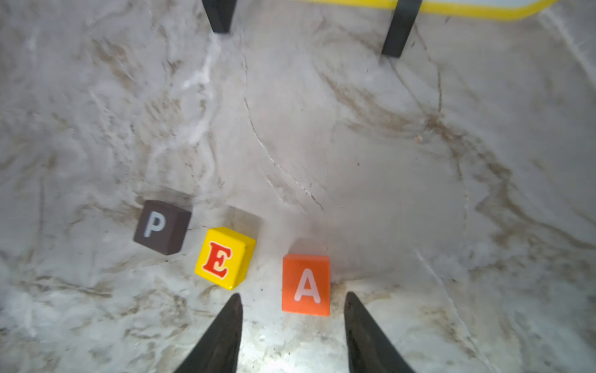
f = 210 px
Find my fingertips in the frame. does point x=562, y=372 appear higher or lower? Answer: In the frame, point x=562, y=372 appears lower than the fingertips.
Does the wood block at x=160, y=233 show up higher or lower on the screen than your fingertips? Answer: In the photo, the wood block at x=160, y=233 appears higher than the fingertips.
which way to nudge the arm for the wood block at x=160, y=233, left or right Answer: Left, judging by the image.
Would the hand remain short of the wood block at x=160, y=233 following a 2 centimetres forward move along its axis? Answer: yep
